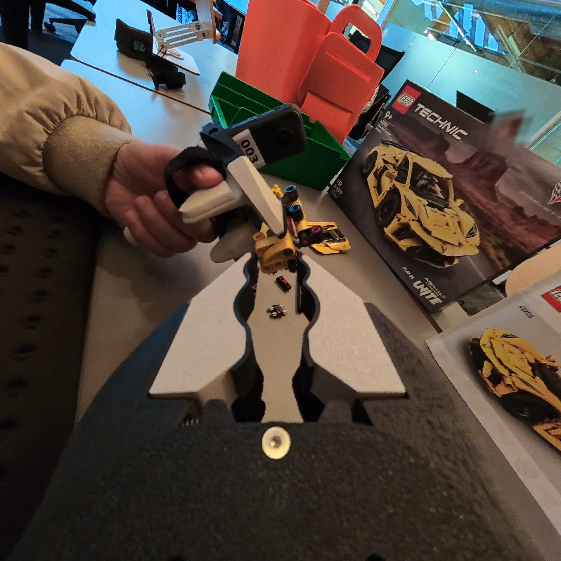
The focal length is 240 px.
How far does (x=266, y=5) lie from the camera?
638 millimetres

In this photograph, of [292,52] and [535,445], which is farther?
[292,52]

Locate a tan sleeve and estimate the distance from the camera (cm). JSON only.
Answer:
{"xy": [60, 127], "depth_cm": 20.3}

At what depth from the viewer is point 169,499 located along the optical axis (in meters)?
0.042

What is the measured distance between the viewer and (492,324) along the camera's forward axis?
318 millimetres

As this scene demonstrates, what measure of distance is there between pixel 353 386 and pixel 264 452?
0.094 ft

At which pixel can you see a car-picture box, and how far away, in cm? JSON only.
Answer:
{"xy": [425, 197], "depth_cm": 44.6}

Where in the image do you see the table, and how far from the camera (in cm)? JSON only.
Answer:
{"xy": [136, 303], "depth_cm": 21.7}

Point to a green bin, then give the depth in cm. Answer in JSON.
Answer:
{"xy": [319, 163], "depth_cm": 54.0}

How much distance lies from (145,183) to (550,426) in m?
0.503

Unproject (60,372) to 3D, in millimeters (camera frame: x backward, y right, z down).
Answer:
(-152, -142, 59)

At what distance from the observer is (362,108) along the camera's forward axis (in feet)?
2.361

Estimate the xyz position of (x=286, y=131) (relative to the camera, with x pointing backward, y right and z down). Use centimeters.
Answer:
(-23.4, 0.6, -14.8)

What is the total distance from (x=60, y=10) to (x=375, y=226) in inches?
141.44

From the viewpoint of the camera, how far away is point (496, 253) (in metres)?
0.374

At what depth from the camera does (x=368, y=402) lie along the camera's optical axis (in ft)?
0.201

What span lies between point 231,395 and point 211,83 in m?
1.038

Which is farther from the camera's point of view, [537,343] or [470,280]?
[470,280]

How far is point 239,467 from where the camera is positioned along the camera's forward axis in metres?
0.046

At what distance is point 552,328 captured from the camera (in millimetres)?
274

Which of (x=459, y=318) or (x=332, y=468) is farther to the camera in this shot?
(x=459, y=318)

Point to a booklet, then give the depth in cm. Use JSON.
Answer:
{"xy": [500, 379], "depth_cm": 30.6}

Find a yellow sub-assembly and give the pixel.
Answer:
[327,240]
